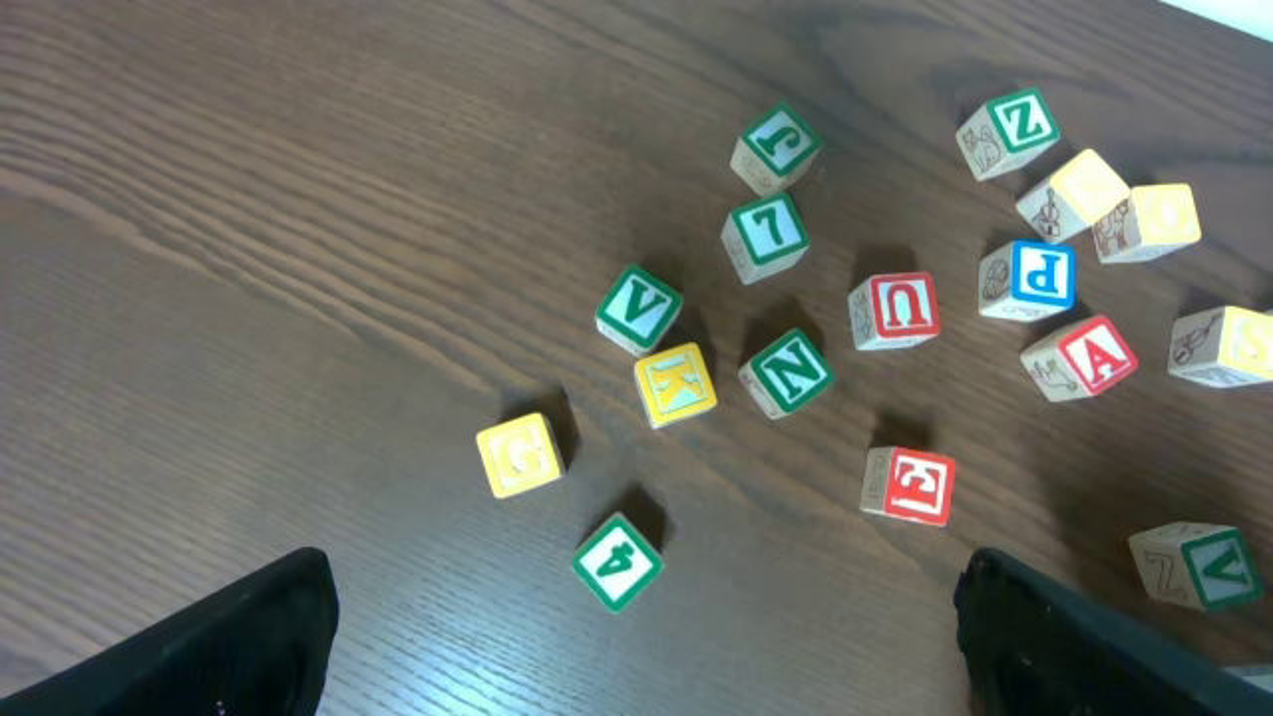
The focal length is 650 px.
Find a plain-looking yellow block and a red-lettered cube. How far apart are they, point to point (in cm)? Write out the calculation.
Plain-looking yellow block: at (514, 444), depth: about 28.2 cm
Red-lettered cube: at (908, 486), depth: about 28.3 cm
Gap across the image: about 17.3 cm
Depth gap = 28.3 - 28.2 = 0.1 cm
Distance = sqrt(gap across the image^2 + depth gap^2) = sqrt(17.3^2 + 0.1^2) = 17.3 cm
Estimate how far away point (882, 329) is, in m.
0.295
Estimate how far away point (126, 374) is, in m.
0.312
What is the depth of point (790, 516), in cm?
30.9
